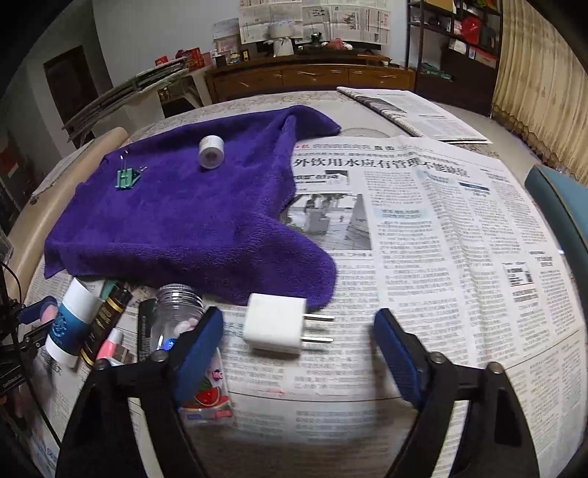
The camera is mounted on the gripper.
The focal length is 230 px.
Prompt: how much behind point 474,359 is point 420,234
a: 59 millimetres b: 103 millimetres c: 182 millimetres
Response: a

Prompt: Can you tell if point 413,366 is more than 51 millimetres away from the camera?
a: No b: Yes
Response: b

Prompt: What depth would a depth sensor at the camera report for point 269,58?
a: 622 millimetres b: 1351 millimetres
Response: b

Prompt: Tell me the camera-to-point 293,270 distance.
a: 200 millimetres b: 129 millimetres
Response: b

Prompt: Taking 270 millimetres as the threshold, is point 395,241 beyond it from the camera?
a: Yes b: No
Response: b

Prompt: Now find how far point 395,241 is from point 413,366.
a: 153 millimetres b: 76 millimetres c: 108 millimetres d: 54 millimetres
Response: c

